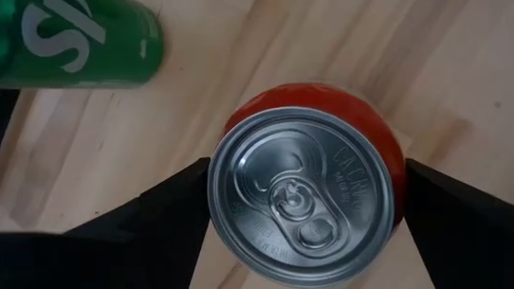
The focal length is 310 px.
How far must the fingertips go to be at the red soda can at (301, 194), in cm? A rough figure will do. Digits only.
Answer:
2
